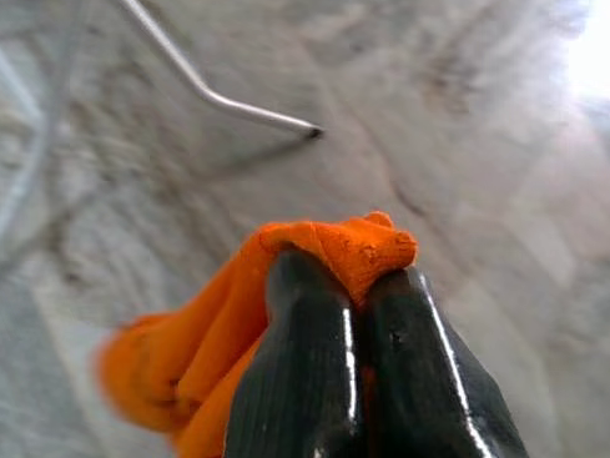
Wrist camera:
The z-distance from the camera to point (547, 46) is 1.14 metres.
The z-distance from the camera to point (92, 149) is 0.85 metres.
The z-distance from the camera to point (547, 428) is 0.79 metres.
